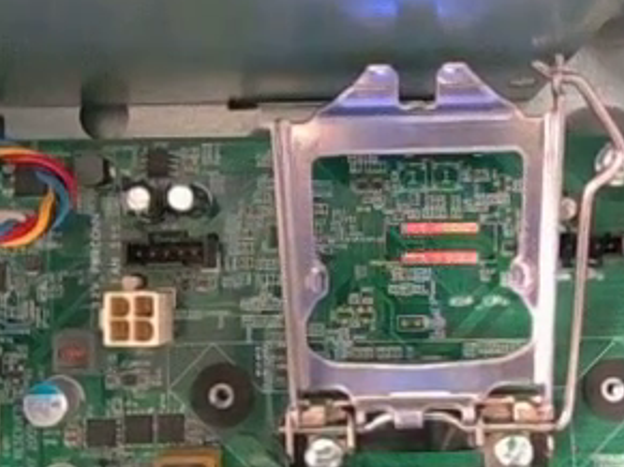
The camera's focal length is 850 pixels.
Question: What's the depth to pixel (361, 438), in inches? Roughly is fine.
Answer: 6 inches

Question: From pixel (361, 438), how far is pixel (22, 339), in inches? Roughly is fine.
Answer: 3 inches

Question: Using depth, how far is pixel (462, 425) from pixel (605, 174), in inches? Roughly is fine.
Answer: 2 inches

Question: Depth of pixel (541, 371) from the viewer, in inches? Roughly is fine.
Answer: 6 inches

Question: Report the point-to-point distance between pixel (46, 275) and pixel (541, 371). Measure in inches. Roughly is fine.
Answer: 4 inches

Question: Looking at this photo, what's the depth of pixel (462, 425), in inches? Roughly is fine.
Answer: 6 inches

Question: Which is nearer to the camera, would you say: pixel (605, 174) or pixel (46, 275)?
Answer: pixel (605, 174)

Question: Camera distance of pixel (22, 339), in inches? Roughly is fine.
Answer: 7 inches

